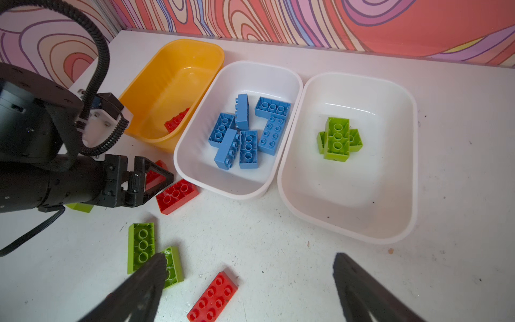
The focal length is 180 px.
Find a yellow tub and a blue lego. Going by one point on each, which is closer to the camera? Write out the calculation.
Yellow tub: pixel (169, 87), depth ≈ 44.1 cm
Blue lego: pixel (247, 135), depth ≈ 32.6 cm
Compare the depths: 32.6 < 44.1
Closer to the camera: blue lego
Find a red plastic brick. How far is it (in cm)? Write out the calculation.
Position in the image: (212, 303)
Opposite edges: (203, 293), (223, 308)
Size in the image = sqrt((223 - 203)^2 + (308 - 293)^2) = 25 px
Actual size ≈ 3.2 cm
Distance from the camera = focal length * actual size / size in the image = 180 * 3.2 / 25 = 23.0 cm
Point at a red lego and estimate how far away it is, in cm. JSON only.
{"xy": [154, 178], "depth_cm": 31.0}
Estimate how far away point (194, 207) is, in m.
0.31
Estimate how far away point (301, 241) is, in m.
0.27
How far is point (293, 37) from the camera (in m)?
0.47
